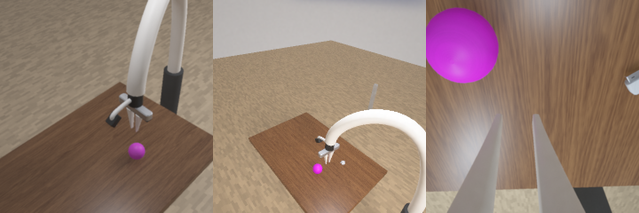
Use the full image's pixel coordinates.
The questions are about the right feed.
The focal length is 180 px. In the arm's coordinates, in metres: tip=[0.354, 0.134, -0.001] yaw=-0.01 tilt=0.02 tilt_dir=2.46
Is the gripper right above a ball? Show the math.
Ball: at (461, 45)
Going straight down, the gripper lands at: (519, 66)
Gap right in the picture: about -0.038 m
Gap up in the picture: about 0.041 m
Picture right, in the arm's axes = (cos(yaw), sin(yaw)) = (cos(-0.01), sin(-0.01)) = (1.000, -0.010)
Picture up, in the arm's axes = (-sin(yaw), cos(yaw)) = (0.010, 1.000)
Move = gap right * picture right + gap up * picture up = -0.038 * (1.000, -0.010) + 0.041 * (0.010, 1.000) = (-0.038, 0.041) m
Goal = tip + move = (0.354, 0.134) + (-0.038, 0.041) = (0.316, 0.175) m
Length of the move = sqrt((-0.038)^2 + 0.041^2) = 0.056 m
Lined up (within 0.02 m)? 0.056 >= 0.02, so no
